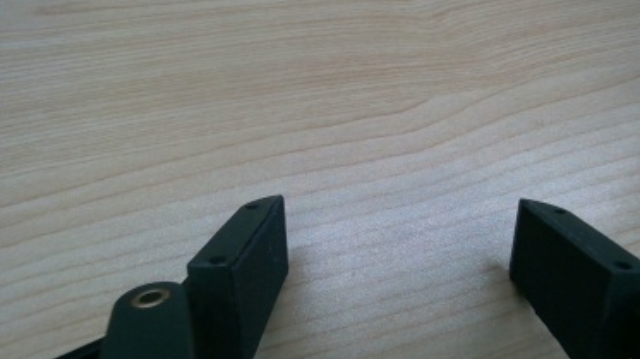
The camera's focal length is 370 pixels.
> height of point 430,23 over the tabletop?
0 millimetres
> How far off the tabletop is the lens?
104 millimetres
